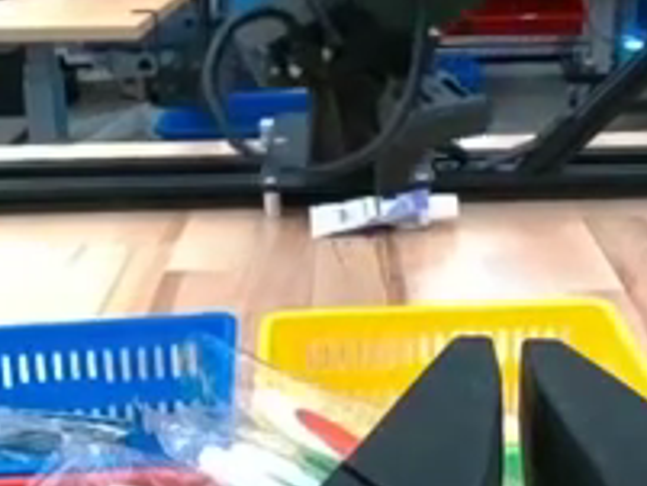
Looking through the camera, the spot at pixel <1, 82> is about three thousand seventy-seven millimetres away.
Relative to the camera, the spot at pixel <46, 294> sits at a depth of six hundred twenty-two millimetres.
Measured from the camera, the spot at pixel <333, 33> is five hundred forty-four millimetres away.
